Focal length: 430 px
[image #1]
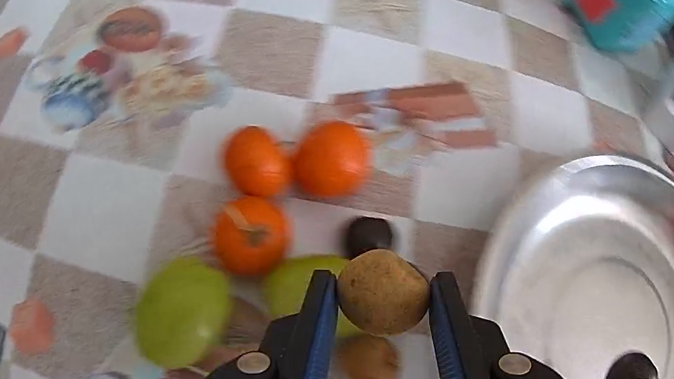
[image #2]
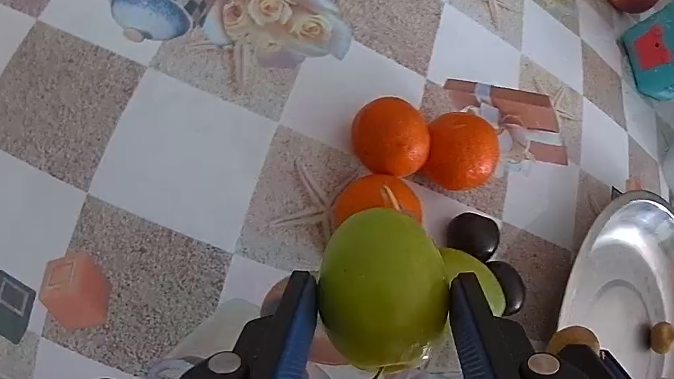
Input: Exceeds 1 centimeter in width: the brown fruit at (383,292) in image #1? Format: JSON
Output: {"answer": true}
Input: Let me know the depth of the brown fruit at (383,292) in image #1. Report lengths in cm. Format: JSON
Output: {"answer_cm": 11.3}
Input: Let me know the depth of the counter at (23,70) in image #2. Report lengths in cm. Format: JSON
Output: {"answer_cm": 13.5}
